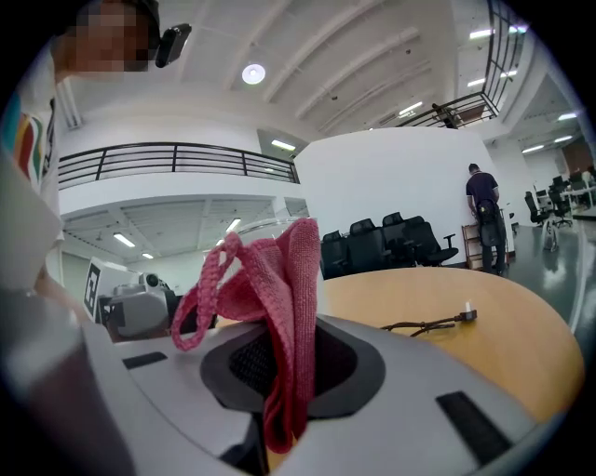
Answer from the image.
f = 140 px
farther of pixel (x=418, y=270) and pixel (x=328, y=250): pixel (x=328, y=250)
pixel (x=248, y=136) distance from lens (metres): 3.17
pixel (x=166, y=219) depth (metres): 2.59
viewer distance to pixel (x=359, y=139) (metres): 2.42
nearest to cam (pixel (x=185, y=265)|pixel (x=397, y=187)): pixel (x=397, y=187)
distance pixel (x=359, y=139) to pixel (x=166, y=219) (metres): 4.66
